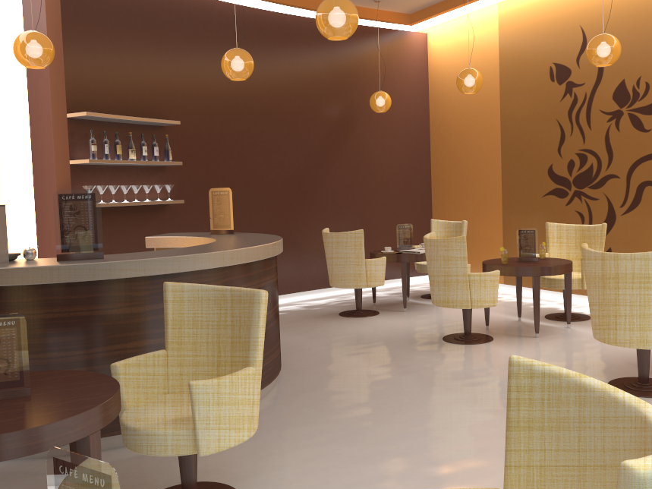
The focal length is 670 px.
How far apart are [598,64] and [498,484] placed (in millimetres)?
4183

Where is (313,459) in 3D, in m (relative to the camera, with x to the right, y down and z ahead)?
(-0.06, 1.17, 3.69)

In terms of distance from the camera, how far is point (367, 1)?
29.6ft

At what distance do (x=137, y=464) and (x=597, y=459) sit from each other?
2.86m

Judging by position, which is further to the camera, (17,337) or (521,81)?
(521,81)

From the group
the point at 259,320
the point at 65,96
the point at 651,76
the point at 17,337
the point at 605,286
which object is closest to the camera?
the point at 17,337

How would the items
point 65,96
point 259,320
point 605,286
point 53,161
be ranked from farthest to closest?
point 53,161 → point 65,96 → point 605,286 → point 259,320

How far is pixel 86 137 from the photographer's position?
22.1 feet

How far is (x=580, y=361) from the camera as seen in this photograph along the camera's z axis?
5.44m

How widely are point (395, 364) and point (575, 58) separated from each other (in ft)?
14.9

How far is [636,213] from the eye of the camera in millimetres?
7251

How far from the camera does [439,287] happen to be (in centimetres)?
616

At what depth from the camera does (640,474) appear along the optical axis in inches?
39.9

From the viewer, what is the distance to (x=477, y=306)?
19.8 ft

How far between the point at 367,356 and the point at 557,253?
2.87 meters

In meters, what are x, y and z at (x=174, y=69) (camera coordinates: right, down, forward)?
(-1.72, -1.99, 7.68)

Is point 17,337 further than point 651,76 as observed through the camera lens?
No

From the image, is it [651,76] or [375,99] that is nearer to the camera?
[651,76]

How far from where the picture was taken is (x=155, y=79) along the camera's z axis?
7.48 metres

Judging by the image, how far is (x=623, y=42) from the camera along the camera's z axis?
723 centimetres

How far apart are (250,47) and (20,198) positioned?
3318mm

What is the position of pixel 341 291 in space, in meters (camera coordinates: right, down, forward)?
(0.22, 0.67, 9.68)

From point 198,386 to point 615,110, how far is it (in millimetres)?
6262
